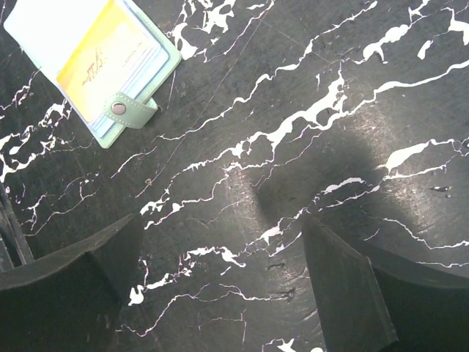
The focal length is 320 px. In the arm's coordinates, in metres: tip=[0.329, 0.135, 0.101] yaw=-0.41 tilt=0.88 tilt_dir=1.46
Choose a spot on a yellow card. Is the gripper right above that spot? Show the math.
Yellow card: at (97, 70)
Where the gripper would land: (262, 199)
Gap right in the picture: about -0.133 m
Gap up in the picture: about 0.103 m
Picture right, in the arm's axes = (cos(yaw), sin(yaw)) = (cos(-0.41), sin(-0.41)) = (0.917, -0.399)
Picture up, in the arm's axes = (-sin(yaw), cos(yaw)) = (0.399, 0.917)
Move = gap right * picture right + gap up * picture up = -0.133 * (0.917, -0.399) + 0.103 * (0.399, 0.917) = (-0.081, 0.148) m
Target = tip + move = (0.329, 0.135) + (-0.081, 0.148) = (0.248, 0.283) m
Length of the move = sqrt((-0.081)^2 + 0.148^2) = 0.169 m
Lined up (within 0.02 m)? 0.169 >= 0.02, so no
